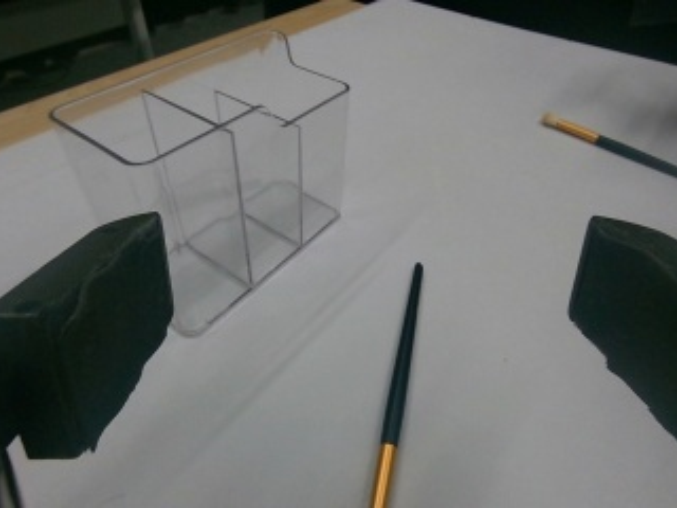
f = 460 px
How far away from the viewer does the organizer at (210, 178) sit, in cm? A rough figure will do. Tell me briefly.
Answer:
Roughly 18 centimeters from the viewpoint.
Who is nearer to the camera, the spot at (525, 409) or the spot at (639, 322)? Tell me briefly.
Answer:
Should be the spot at (639, 322).
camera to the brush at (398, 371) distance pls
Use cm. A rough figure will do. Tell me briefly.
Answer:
Looks like 21 centimeters.
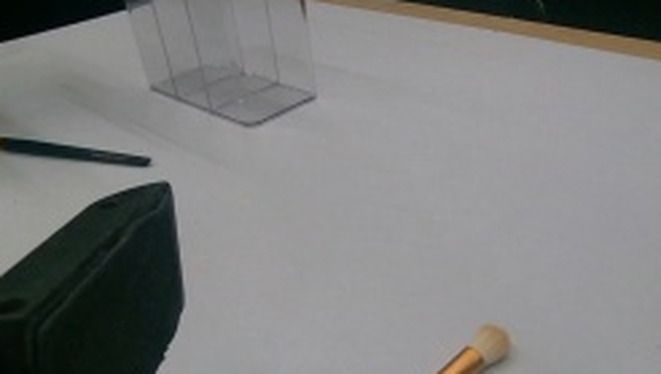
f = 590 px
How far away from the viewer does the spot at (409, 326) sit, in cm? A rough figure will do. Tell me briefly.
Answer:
Roughly 21 centimeters from the viewpoint.
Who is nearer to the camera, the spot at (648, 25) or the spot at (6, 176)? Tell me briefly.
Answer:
Should be the spot at (6, 176).
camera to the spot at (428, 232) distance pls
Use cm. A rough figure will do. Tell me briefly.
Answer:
Looks like 26 centimeters.
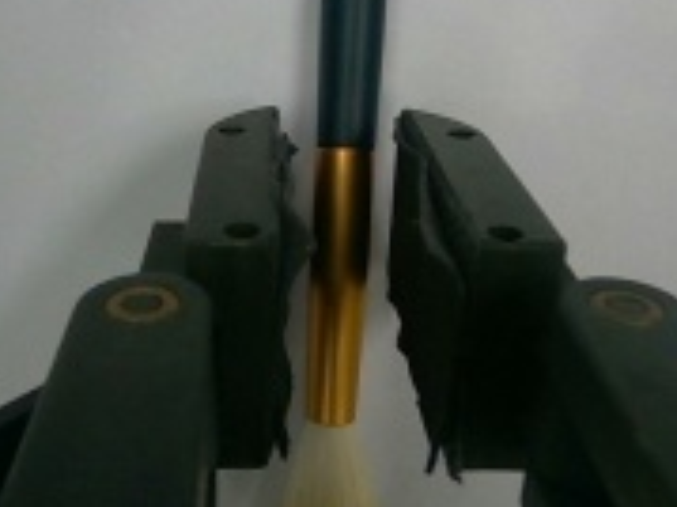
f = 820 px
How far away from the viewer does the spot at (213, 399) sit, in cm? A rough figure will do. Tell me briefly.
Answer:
Roughly 7 centimeters from the viewpoint.
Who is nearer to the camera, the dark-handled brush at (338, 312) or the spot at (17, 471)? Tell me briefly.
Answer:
Should be the spot at (17, 471).
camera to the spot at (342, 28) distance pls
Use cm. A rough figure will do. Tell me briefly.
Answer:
Looks like 10 centimeters.
